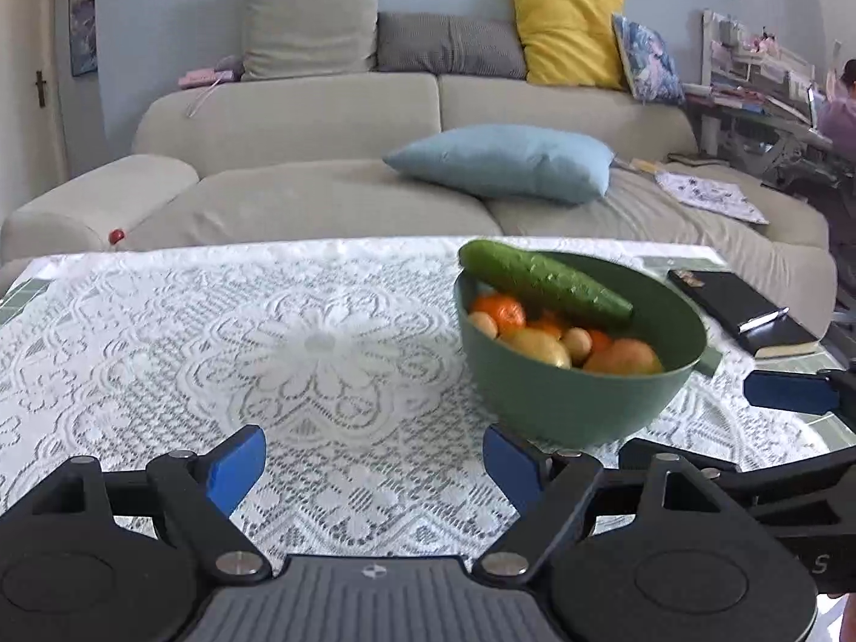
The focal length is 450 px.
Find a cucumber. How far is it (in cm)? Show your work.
Location: (541, 282)
Edges: (536, 308), (554, 259)
Apparent size = sqrt((554 - 536)**2 + (308 - 259)**2) = 52 px
True size ~ 4.0 cm
Depth = focal length * true size / apparent size = 450 * 4.0 / 52 = 34.6 cm
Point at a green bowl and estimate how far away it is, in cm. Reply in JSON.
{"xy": [571, 407], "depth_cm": 24.6}
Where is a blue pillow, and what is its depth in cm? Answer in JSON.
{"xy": [490, 161], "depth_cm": 80.3}
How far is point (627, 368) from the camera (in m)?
0.275
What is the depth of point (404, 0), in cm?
122.7
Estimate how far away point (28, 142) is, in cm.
200.2
